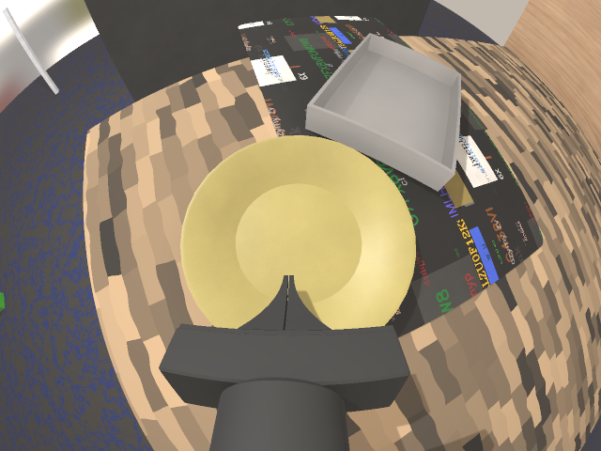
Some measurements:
Looking at the plate at 299,232 and the spot at 126,157, the camera sits closer to the plate at 299,232.
Relative to the camera, the tray at 394,108 sits at a depth of twenty-four centimetres.
Between the tray at 394,108 and the plate at 299,232, the distance is eighteen centimetres.
Of the spot at 146,4 and the spot at 451,202, the one in front from the camera's view is the spot at 451,202.
The photo places the spot at 290,96 at a depth of twenty-four centimetres.
